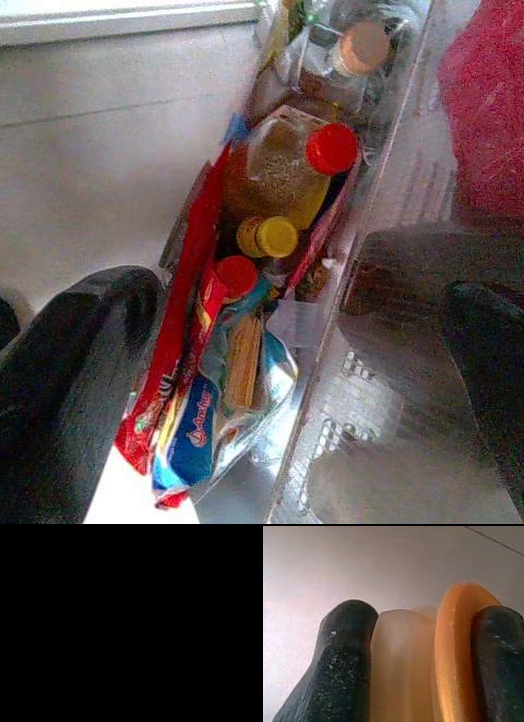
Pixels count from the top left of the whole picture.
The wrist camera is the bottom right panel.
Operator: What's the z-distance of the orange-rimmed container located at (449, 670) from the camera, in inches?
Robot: Around 2.9 in.
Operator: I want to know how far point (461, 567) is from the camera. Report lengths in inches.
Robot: Point (461, 567) sits about 26.9 in away.
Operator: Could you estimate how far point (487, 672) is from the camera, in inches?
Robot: Looks like 2.8 in.
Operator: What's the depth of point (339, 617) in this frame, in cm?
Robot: 9.0 cm.
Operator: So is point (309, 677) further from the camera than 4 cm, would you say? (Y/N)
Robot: Y.
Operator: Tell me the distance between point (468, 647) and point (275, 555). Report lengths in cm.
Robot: 66.4 cm
